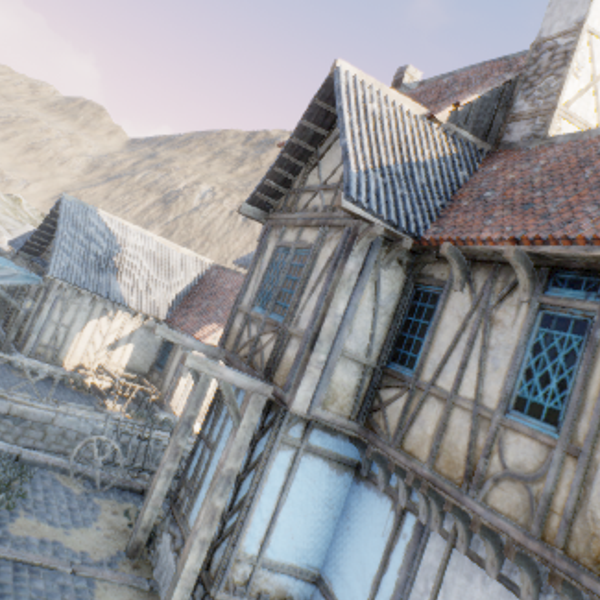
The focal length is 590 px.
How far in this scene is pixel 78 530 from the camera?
1177 cm

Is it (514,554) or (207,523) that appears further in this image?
(207,523)

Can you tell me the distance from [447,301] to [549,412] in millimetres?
2315

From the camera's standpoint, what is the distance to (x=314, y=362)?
29.8ft

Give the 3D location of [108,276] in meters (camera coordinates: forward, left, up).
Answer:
(22.65, 7.56, 1.00)

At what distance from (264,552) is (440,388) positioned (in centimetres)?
386

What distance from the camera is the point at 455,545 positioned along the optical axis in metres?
8.04

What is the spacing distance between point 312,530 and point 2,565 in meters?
4.83

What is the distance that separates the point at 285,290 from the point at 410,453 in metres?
3.58

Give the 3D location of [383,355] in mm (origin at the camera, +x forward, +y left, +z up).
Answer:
(9480, -1218, -762)

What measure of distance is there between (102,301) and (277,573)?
49.6 feet

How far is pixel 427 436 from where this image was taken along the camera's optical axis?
8.20 m

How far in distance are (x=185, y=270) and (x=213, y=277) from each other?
4.18ft

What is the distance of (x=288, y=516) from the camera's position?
9.86 metres

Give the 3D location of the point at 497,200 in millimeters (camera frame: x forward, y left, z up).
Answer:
(9295, -2989, 1590)

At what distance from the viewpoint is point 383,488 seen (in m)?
9.44

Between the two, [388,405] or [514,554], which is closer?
[514,554]

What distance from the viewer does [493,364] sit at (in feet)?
25.0

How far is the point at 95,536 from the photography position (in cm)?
1189

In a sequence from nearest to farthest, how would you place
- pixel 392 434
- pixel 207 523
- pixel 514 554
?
pixel 514 554
pixel 392 434
pixel 207 523

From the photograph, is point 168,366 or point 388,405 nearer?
point 388,405

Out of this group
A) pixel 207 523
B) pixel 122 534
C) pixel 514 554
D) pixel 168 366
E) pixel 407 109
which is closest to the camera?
pixel 514 554

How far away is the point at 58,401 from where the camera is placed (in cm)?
1887
